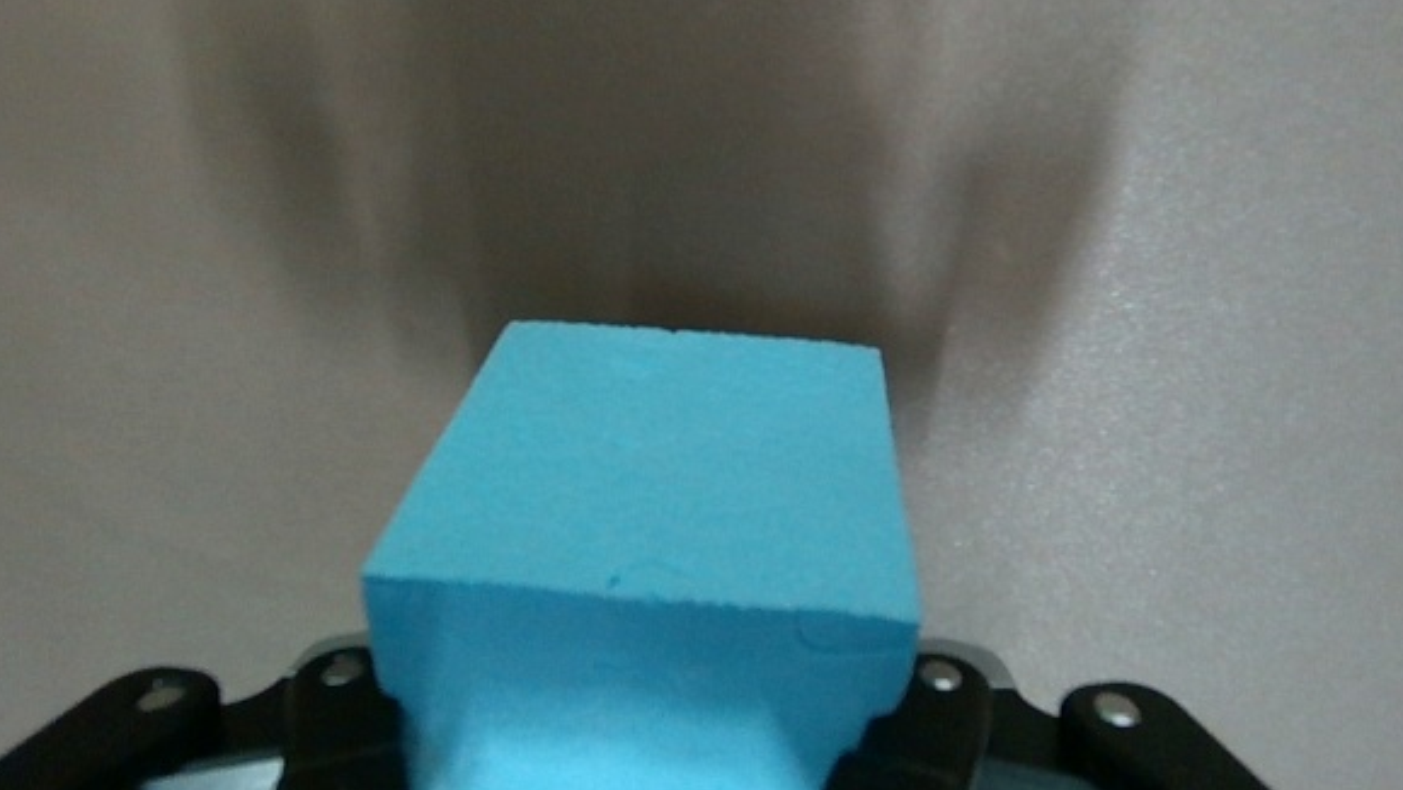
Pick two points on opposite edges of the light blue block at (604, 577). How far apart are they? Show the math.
True span ≈ 5.8 cm
Edge pixels: (364, 577), (914, 577)
Apparent span = 914 − 364 = 550 px
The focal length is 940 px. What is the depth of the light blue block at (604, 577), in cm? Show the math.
Distance = focal length × true span / apparent span = 940 × 5.8 / 550 = 9.9 cm
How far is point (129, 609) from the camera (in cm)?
21.0
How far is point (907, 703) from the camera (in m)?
0.11
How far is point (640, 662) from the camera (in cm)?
9.8
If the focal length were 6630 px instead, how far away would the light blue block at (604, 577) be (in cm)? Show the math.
Distance = focal length × true span / apparent span = 6630 × 5.8 / 550 = 69.9 cm
